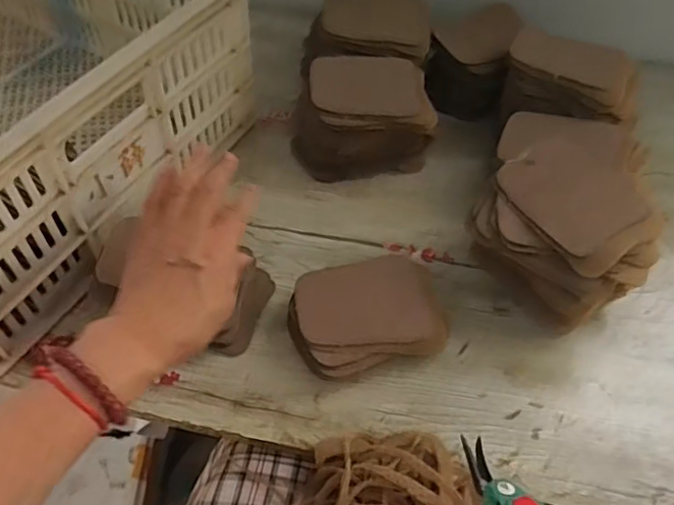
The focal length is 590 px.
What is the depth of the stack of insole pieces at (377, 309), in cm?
50.5
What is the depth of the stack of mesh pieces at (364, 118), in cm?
62.9
